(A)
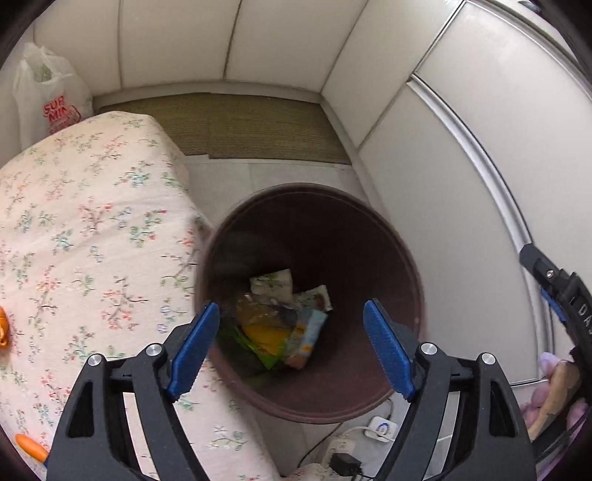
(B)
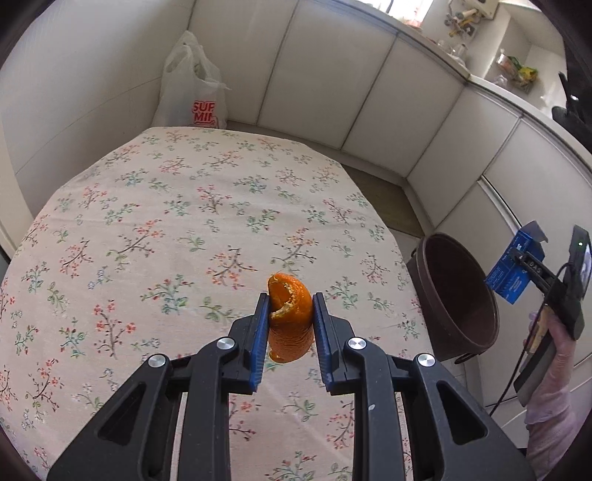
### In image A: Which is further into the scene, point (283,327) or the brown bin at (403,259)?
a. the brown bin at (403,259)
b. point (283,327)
b

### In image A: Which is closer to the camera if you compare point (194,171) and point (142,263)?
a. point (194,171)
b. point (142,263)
b

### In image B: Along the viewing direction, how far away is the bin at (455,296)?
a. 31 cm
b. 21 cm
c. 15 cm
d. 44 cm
d

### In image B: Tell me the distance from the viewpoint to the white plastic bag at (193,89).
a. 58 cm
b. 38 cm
a

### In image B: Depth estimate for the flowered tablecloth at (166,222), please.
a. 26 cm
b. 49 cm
a

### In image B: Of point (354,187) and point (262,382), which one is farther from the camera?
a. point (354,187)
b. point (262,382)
a

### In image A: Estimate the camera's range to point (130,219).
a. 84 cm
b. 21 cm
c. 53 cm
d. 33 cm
b

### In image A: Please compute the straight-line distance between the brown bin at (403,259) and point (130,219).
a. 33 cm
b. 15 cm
a

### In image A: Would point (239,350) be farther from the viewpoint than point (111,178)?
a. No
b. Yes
b

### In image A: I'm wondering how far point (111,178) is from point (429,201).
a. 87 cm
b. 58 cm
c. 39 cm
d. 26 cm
b

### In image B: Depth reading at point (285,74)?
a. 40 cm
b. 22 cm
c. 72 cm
c

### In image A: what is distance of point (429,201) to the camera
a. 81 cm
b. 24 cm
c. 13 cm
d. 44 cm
d

